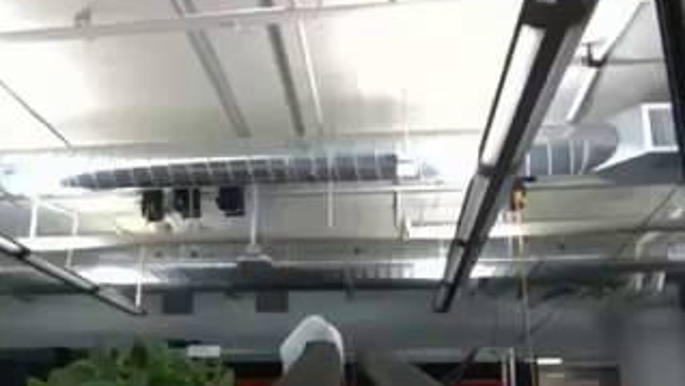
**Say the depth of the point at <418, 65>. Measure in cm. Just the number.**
342

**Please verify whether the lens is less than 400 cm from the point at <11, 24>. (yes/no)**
yes

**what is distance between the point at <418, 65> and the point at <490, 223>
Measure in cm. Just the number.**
99

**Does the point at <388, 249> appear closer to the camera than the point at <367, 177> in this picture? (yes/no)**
no

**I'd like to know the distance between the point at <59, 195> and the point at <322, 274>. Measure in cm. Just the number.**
198

